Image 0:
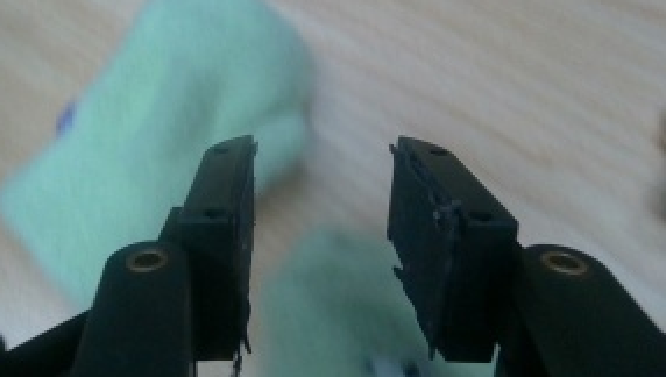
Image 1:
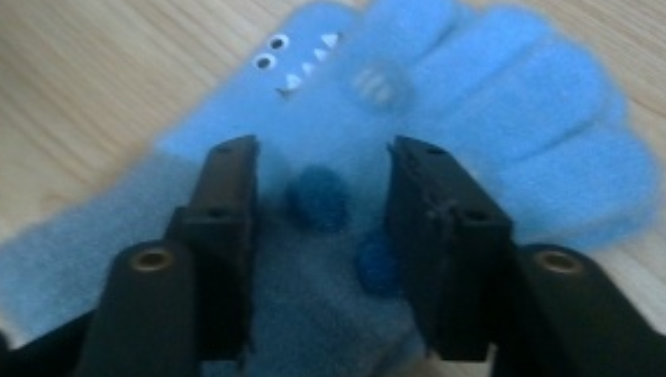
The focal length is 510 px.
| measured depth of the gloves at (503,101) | 0.122 m |
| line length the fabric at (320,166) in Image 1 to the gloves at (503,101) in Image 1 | 0.050 m |
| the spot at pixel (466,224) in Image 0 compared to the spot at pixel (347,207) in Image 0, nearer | the spot at pixel (466,224) in Image 0 |
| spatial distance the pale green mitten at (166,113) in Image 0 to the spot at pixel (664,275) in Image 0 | 0.164 m |
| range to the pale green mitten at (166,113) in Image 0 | 0.155 m |
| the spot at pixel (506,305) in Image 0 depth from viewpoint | 0.077 m |
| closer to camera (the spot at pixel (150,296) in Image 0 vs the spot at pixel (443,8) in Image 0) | the spot at pixel (150,296) in Image 0 |
